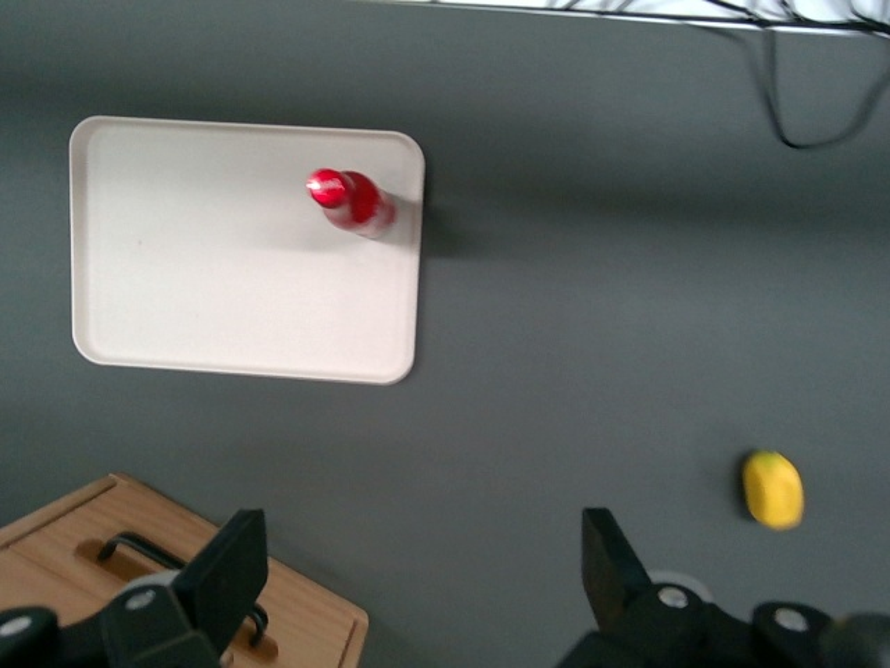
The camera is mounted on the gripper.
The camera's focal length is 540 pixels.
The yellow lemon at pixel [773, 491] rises 44mm from the table.
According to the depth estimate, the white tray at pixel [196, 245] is 579mm from the camera.
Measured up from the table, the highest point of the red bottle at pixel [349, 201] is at 186mm.
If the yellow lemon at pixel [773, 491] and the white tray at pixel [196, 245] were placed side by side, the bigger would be the white tray.
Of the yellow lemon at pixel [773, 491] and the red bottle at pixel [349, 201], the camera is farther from the yellow lemon.
